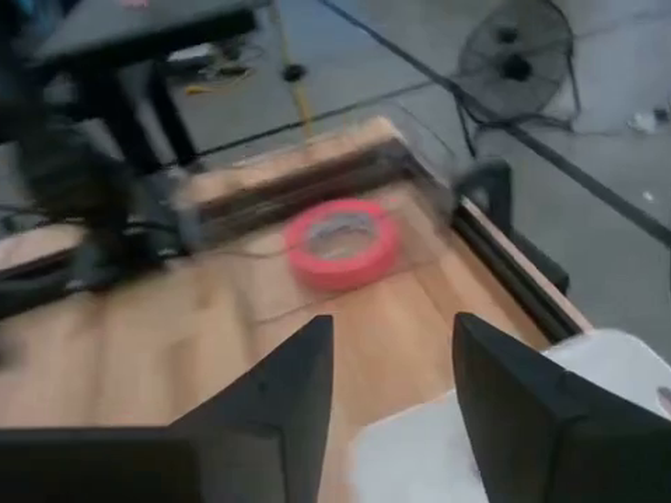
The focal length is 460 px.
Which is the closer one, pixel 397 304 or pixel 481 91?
pixel 397 304

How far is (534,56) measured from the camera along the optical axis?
1982mm

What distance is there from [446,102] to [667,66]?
3.875ft

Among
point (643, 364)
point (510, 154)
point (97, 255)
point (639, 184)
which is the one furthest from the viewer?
point (510, 154)

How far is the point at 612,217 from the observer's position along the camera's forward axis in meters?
1.611

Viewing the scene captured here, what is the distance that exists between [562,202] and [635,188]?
286 mm

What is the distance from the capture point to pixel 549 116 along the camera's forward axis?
216.4cm

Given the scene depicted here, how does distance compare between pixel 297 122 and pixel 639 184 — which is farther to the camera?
pixel 297 122

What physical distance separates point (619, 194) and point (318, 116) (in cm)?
166.4

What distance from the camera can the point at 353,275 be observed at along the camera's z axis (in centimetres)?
45.1

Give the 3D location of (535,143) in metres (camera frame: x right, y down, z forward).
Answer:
(0.929, -0.500, 2.065)

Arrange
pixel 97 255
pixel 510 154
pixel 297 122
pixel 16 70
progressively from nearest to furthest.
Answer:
pixel 16 70
pixel 97 255
pixel 510 154
pixel 297 122

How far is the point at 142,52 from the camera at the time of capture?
89.9 cm

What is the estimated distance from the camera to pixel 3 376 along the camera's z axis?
0.472 m

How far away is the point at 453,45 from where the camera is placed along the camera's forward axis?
3151 millimetres

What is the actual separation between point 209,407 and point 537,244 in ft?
5.540

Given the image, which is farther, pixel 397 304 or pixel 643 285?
pixel 643 285

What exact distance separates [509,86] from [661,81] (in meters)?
0.910

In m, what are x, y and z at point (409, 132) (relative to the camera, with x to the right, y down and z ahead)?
(0.104, -0.166, 0.632)

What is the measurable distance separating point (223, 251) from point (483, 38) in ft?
5.949

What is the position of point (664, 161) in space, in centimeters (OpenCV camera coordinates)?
(134.6, -36.7, 179.0)

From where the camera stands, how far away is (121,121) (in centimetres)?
96.9

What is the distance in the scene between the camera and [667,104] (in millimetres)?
2089
